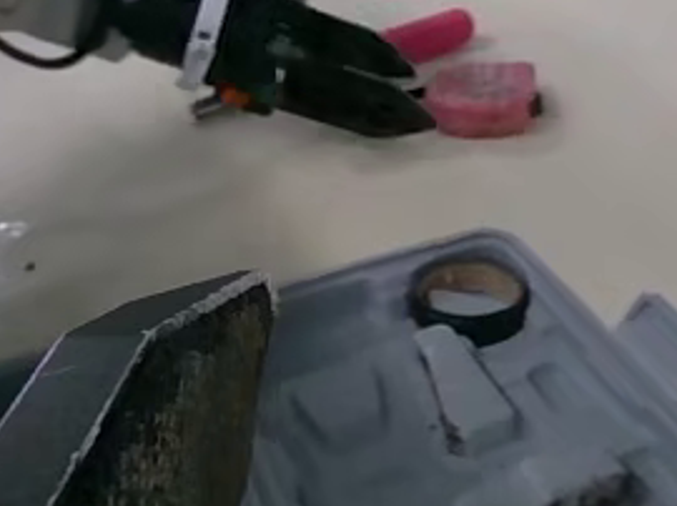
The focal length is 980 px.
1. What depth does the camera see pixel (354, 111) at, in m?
Maybe 0.477 m.
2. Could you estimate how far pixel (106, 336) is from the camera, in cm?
It's roughly 7.8 cm from the lens.
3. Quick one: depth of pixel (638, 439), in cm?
Depth: 28.5 cm.
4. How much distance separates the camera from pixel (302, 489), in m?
Somewhere near 0.294 m.
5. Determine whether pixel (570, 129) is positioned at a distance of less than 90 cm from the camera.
yep
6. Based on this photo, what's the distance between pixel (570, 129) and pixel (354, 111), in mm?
About 107 mm, straight-line.
